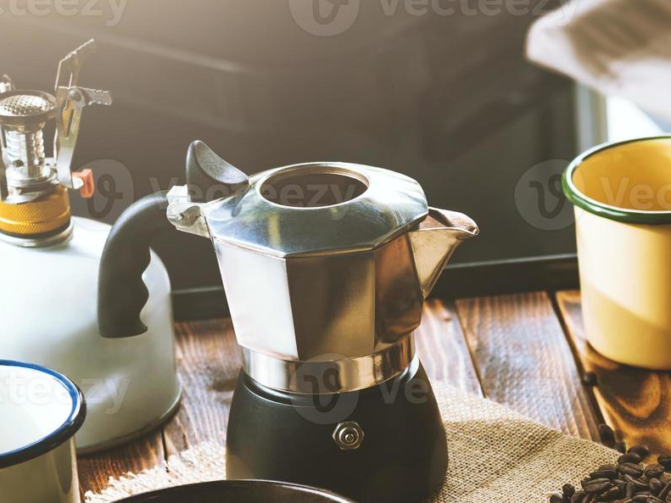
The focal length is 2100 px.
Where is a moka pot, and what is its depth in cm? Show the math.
Location: (315, 318)
Endpoints: (199, 142), (412, 501)
Apparent size = sqrt((412 - 199)**2 + (501 - 142)**2) = 417 px
Actual size ~ 17.5 cm
Depth = focal length * actual size / apparent size = 2100 * 17.5 / 417 = 88.1 cm
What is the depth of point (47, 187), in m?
0.96
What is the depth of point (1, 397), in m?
0.89
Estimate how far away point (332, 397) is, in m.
0.89
